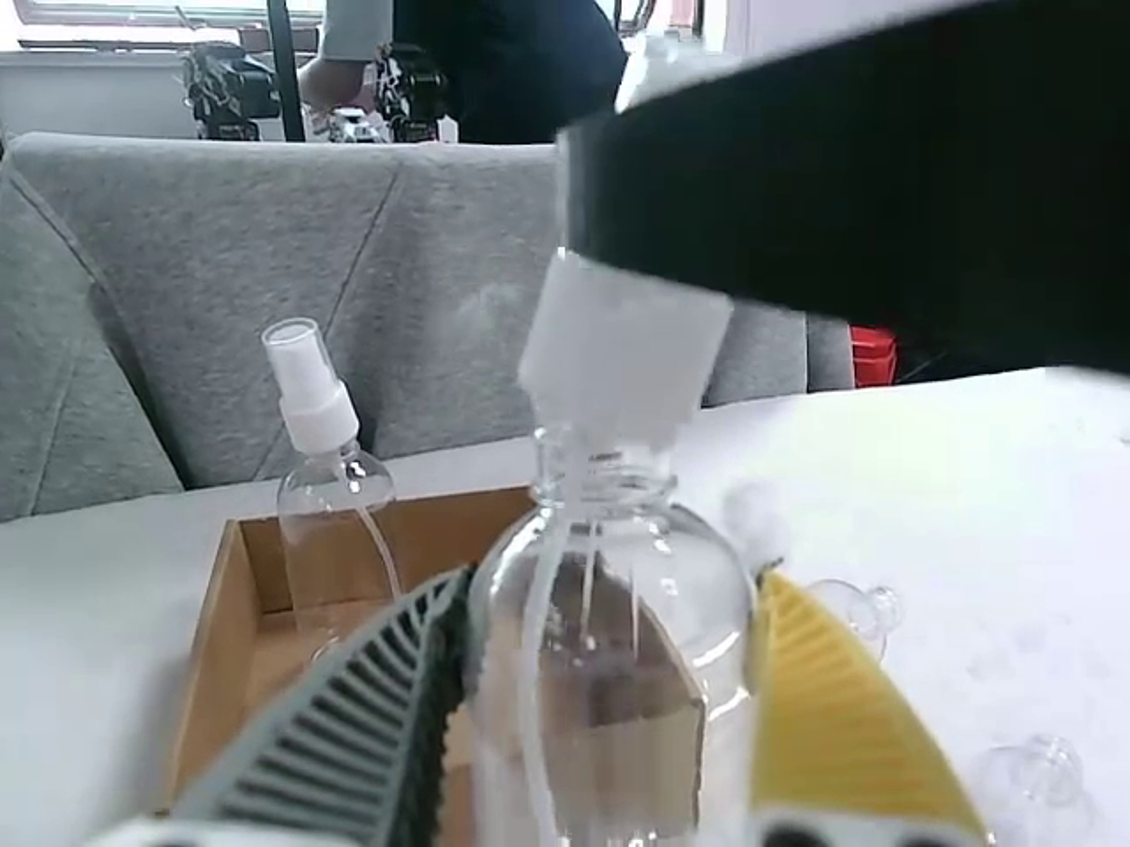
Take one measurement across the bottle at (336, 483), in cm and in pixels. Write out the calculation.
Physical size ≈ 4.1 cm
Edges: (278, 492), (389, 475)
Apparent size = sqrt((389 - 278)^2 + (492 - 475)^2) = 112 px
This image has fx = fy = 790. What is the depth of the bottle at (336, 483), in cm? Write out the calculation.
Depth = focal length * physical size / apparent size = 790 * 4.1 / 112 = 28.9 cm
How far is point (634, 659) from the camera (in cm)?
10.1
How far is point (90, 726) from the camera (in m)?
0.326
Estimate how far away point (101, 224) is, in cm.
42.0
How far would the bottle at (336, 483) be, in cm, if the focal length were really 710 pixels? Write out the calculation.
Depth = focal length * physical size / apparent size = 710 * 4.1 / 112 = 26.0 cm
